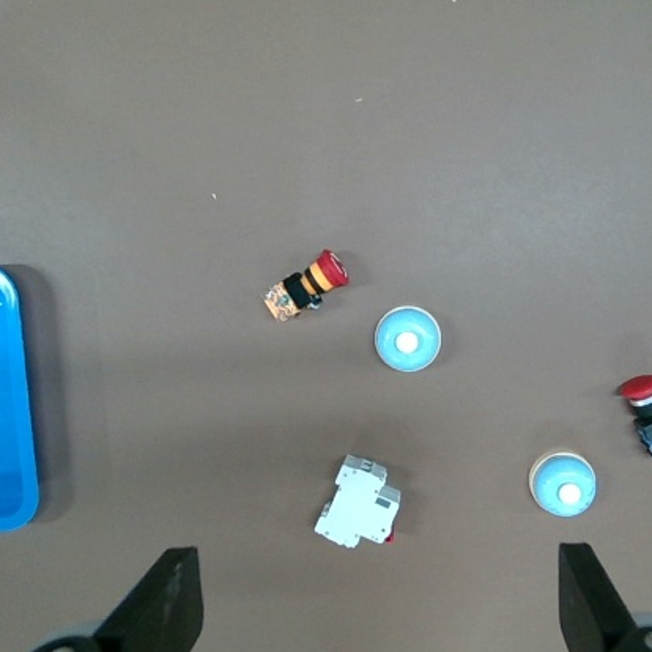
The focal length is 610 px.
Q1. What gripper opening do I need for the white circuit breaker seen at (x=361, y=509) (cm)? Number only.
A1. 6.0

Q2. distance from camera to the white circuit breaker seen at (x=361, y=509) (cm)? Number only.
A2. 58.1

